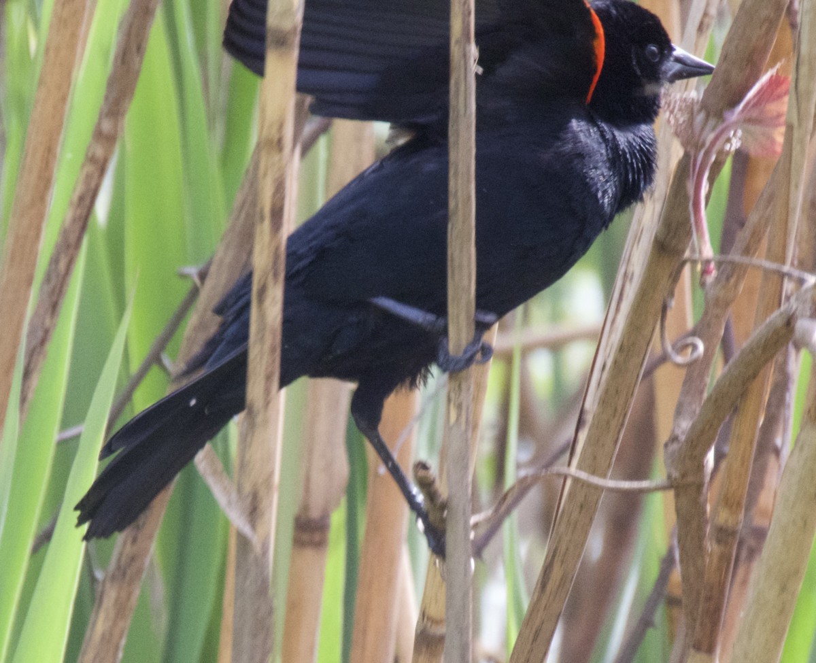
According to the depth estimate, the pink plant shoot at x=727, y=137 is 409 millimeters from the camera.
